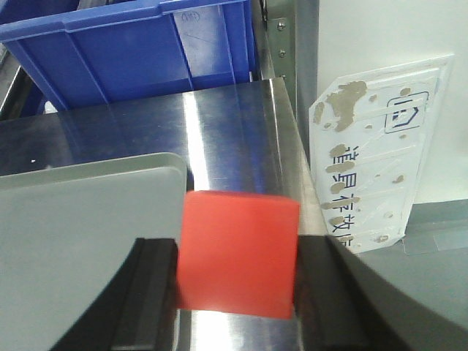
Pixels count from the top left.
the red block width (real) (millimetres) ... 33
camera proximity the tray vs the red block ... red block
